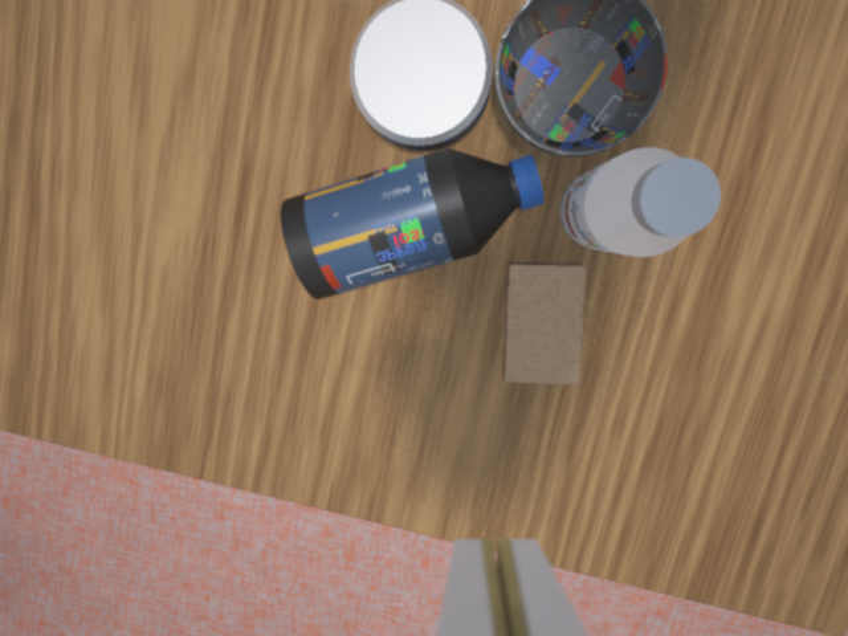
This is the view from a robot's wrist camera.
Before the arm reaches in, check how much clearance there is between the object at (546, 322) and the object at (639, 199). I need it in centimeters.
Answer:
1 centimeter.
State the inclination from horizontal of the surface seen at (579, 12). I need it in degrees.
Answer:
63 deg.
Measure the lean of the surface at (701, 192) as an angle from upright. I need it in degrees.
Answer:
90 deg.
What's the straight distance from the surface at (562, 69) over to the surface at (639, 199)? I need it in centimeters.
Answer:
17 centimeters.
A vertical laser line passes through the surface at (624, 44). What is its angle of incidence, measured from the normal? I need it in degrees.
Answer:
58 deg.
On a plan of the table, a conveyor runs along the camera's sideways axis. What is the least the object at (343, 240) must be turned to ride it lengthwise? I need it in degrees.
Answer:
16 deg.
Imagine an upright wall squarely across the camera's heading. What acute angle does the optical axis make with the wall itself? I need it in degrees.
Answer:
11 deg.
